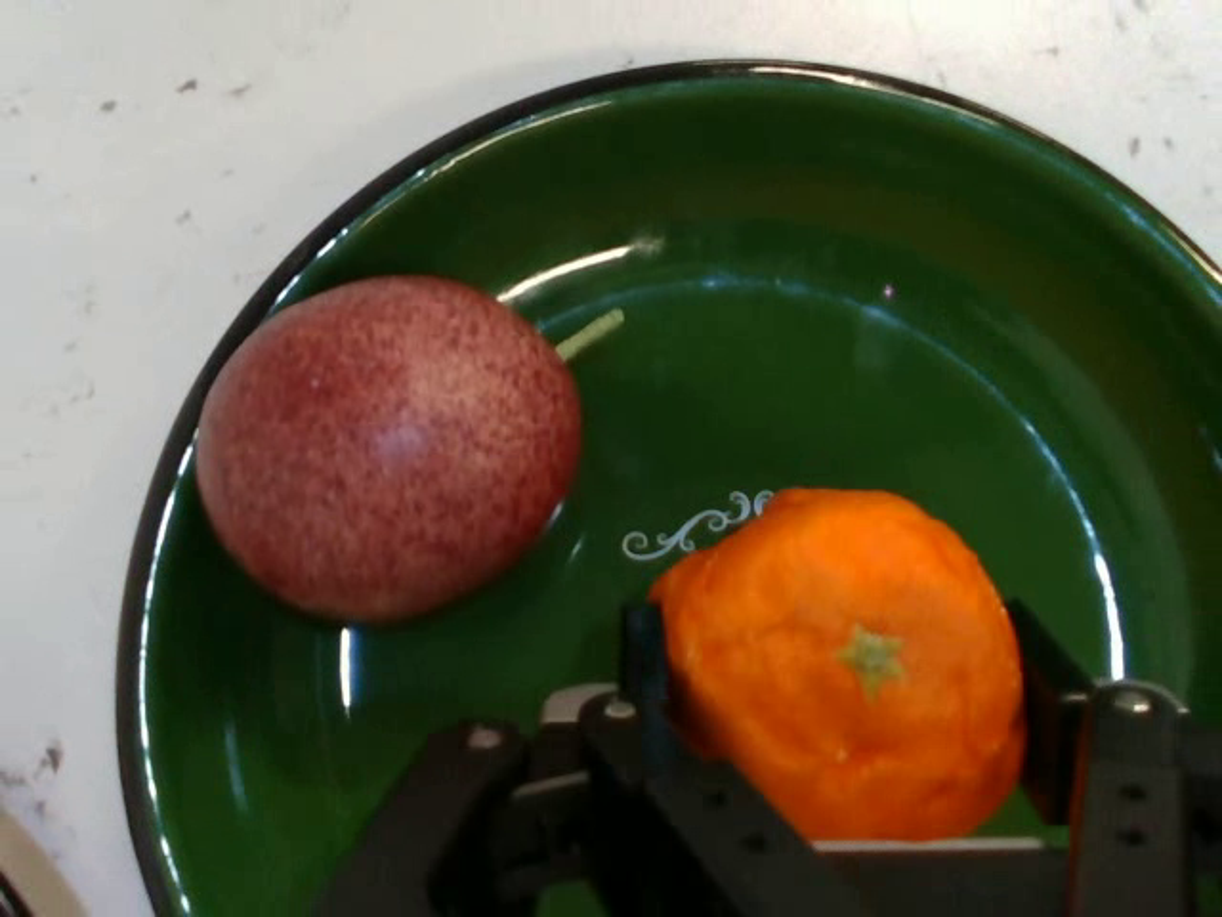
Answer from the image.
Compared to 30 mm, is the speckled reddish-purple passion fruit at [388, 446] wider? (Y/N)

Y

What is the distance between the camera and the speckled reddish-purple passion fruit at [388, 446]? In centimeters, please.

18.6 cm

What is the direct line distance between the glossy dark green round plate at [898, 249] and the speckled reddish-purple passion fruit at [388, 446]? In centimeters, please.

12.5 cm

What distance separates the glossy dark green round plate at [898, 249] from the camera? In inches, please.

9.8 in

